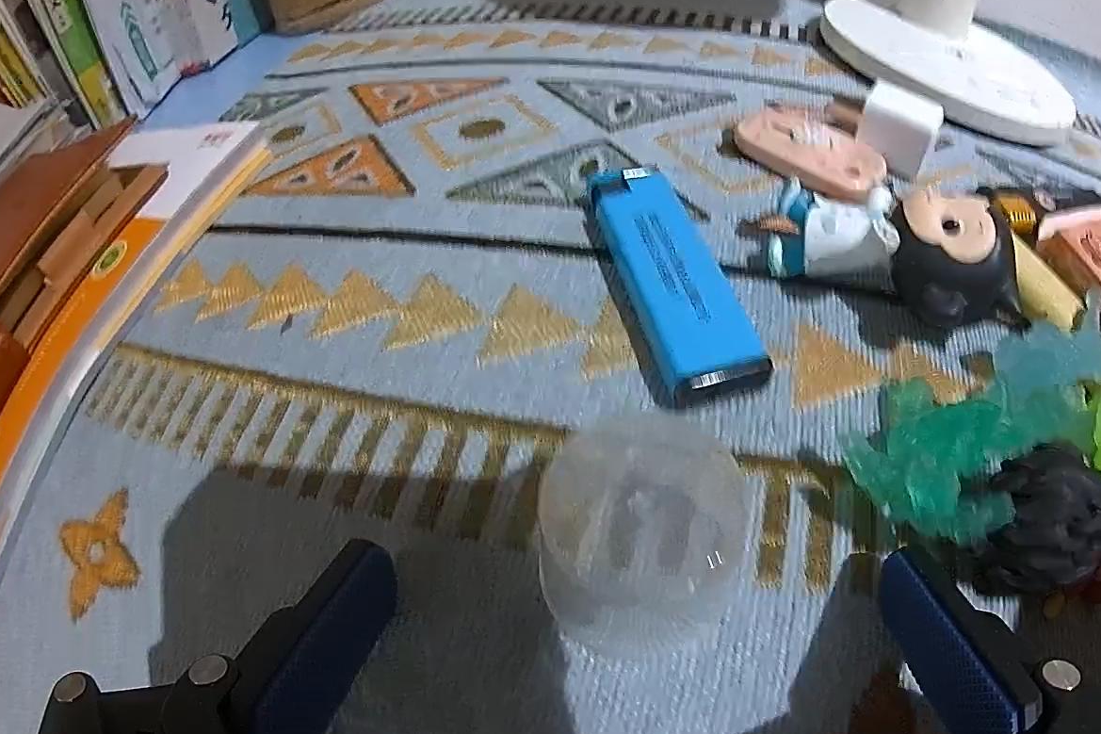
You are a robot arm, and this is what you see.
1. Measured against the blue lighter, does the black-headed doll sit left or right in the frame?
Right
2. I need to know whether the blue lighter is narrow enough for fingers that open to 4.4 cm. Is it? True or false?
True
